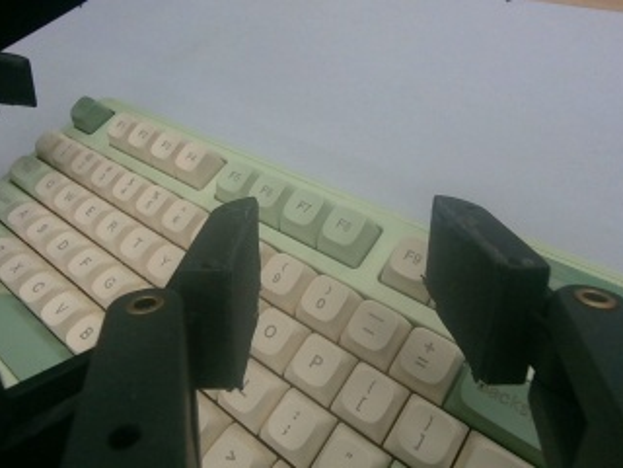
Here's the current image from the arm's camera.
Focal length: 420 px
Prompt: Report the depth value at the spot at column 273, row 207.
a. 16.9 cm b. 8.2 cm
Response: a. 16.9 cm

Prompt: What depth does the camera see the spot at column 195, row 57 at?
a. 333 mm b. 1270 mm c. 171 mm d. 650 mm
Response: a. 333 mm

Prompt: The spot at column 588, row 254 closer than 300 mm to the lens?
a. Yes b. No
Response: a. Yes

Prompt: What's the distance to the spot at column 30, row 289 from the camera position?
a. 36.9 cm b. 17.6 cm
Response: b. 17.6 cm

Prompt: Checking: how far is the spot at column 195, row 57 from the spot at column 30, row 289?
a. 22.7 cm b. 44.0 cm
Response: a. 22.7 cm

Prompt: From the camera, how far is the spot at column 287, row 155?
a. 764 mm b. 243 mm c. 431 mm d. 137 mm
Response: b. 243 mm

